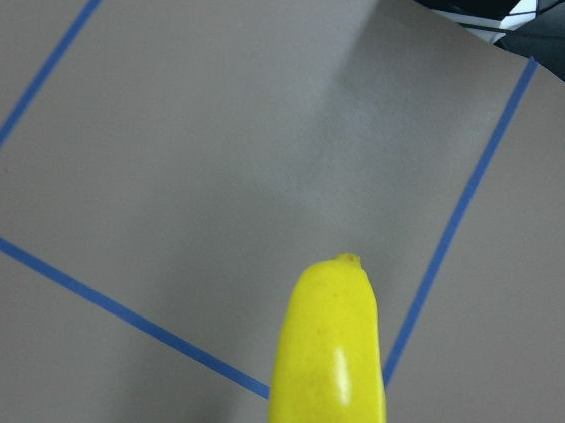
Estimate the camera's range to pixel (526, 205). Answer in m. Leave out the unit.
0.447

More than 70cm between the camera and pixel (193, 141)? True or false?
false

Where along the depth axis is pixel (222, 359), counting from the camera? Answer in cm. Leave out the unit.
40.4

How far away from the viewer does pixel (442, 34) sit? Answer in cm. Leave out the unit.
47.1

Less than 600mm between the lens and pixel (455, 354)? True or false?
true

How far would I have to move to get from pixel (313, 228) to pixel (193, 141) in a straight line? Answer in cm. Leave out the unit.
13.8

